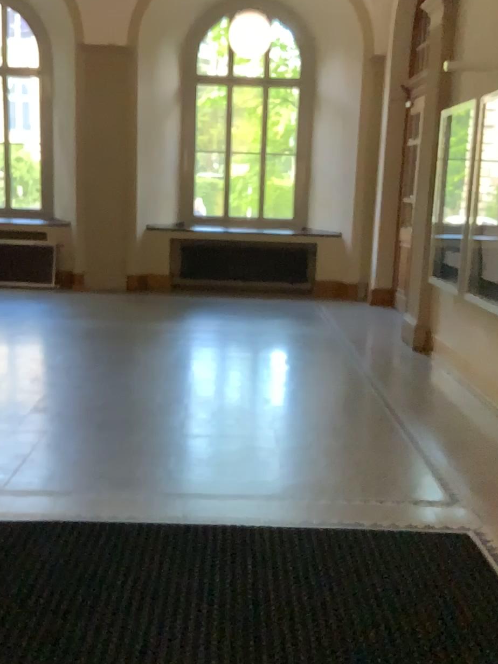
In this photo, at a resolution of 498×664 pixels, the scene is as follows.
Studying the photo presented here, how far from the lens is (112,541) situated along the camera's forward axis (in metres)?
3.64

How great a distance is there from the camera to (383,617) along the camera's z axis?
305 centimetres

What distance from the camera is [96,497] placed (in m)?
4.13

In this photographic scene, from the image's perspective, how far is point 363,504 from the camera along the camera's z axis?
4.14 m

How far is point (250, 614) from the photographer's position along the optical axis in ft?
9.96

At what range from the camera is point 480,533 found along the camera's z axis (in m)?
3.85

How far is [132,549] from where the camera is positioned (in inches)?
140
